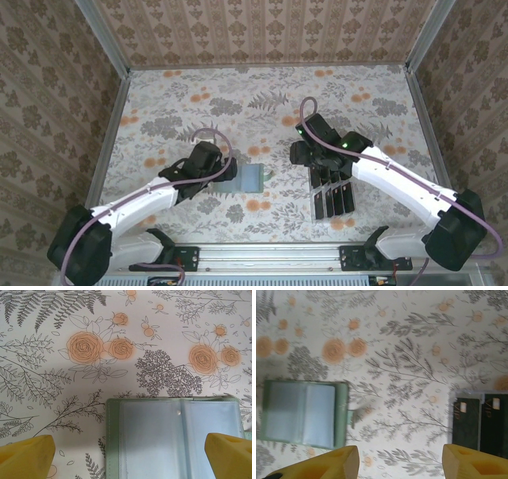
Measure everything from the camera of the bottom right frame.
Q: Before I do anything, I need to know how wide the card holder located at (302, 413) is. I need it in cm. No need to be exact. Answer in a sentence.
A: To grasp the card holder located at (302, 413), the gripper must open about 10 centimetres.
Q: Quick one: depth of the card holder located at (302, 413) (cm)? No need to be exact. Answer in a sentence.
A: Seen from the camera, the card holder located at (302, 413) lies at a depth of 28 centimetres.
